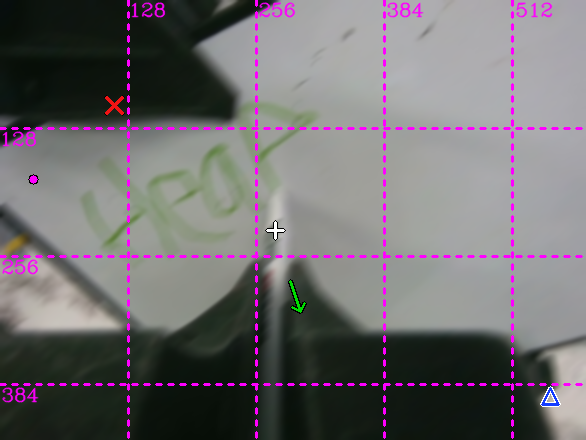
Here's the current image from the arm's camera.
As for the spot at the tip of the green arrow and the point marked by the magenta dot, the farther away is the point marked by the magenta dot.
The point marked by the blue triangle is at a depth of 283 millimetres.
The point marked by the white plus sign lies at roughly 153 millimetres from the camera.
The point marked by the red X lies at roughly 139 millimetres from the camera.
